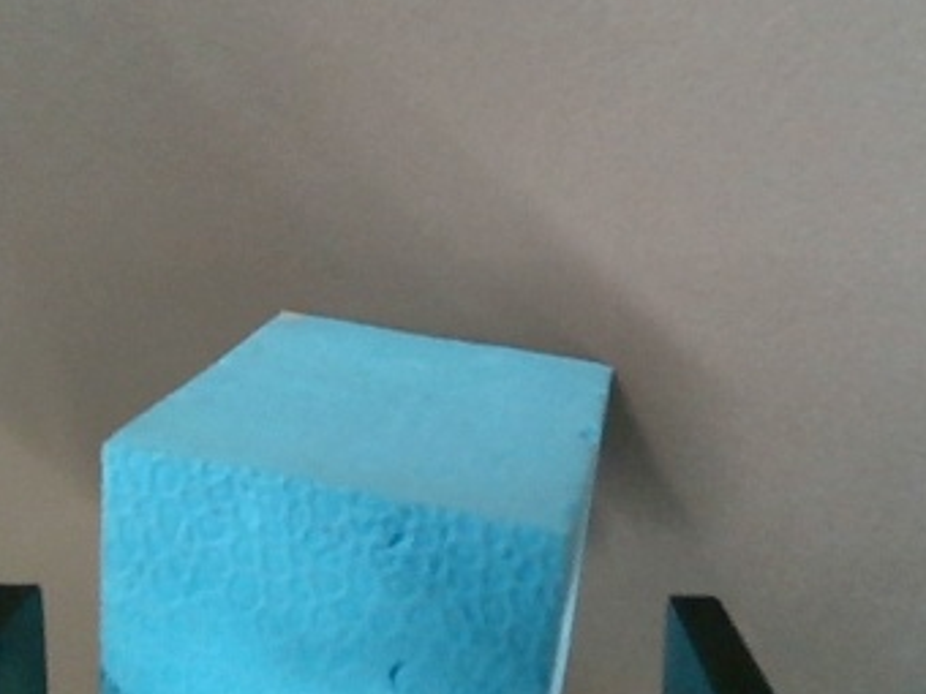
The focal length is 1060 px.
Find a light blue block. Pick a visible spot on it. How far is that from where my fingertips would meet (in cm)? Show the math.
Where the fingertips would meet: at (356, 650), depth ≈ 16.4 cm
Light blue block: at (344, 518), depth ≈ 12.3 cm
Forward = object depth - fingertip depth = 12.3 - 16.4 = -4.1 cm
Right of the fingertips ≈ 0.1 cm
Down from the fingertips ≈ -3.1 cm
Distance = √(forward² + right² + down²) = √((-4.1)² + 0.1² + (-3.1)²) = 5.1 cm
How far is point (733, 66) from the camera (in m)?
0.161
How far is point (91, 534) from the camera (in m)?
0.208
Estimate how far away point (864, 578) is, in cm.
17.4
